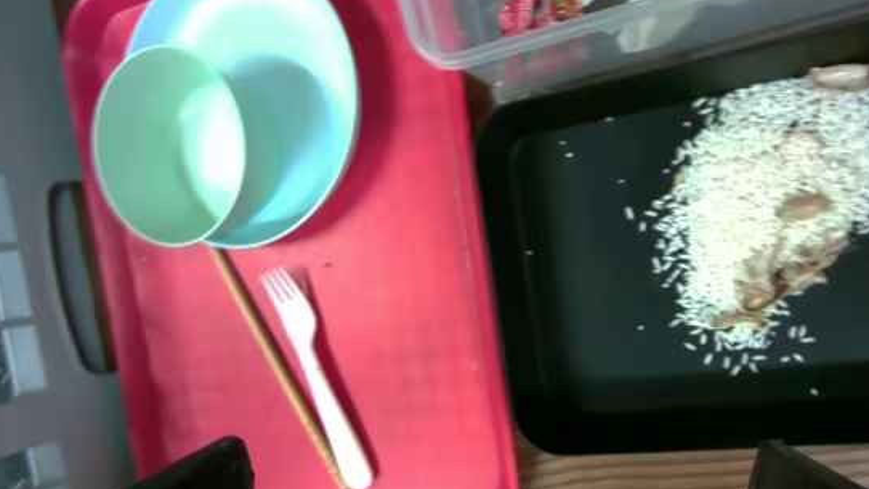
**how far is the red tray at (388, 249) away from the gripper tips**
about 25.2 centimeters

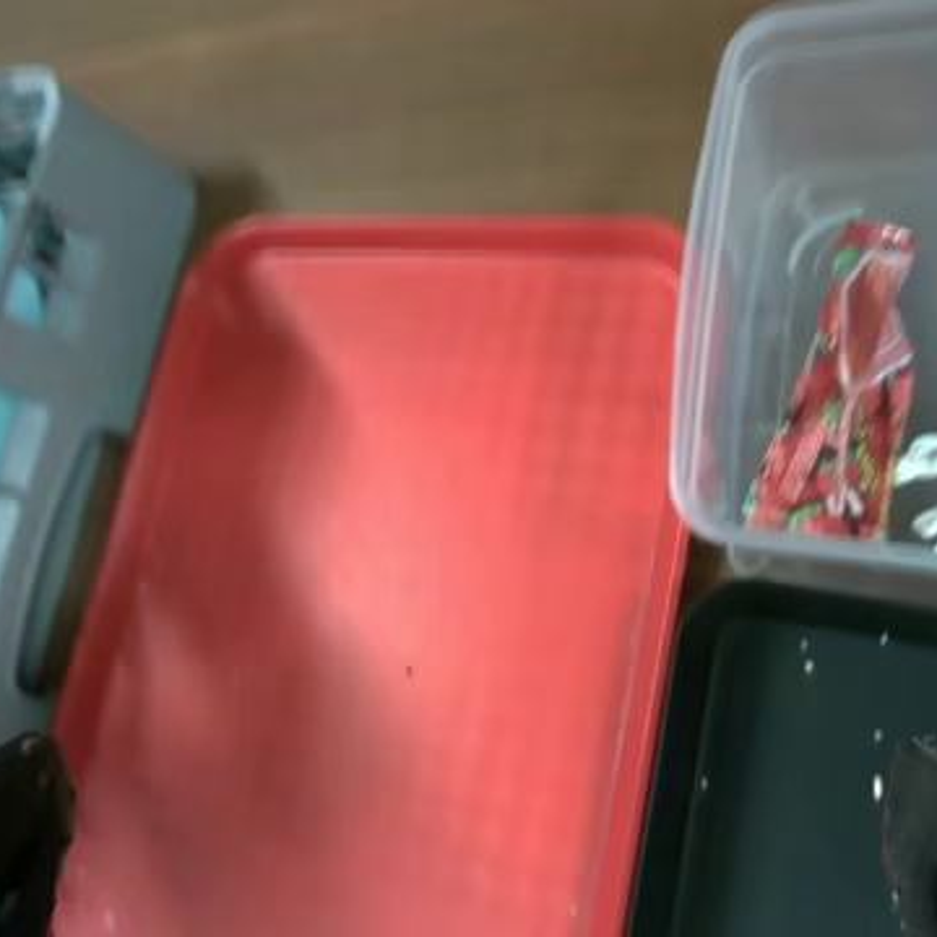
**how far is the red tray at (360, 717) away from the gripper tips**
about 30.4 centimeters

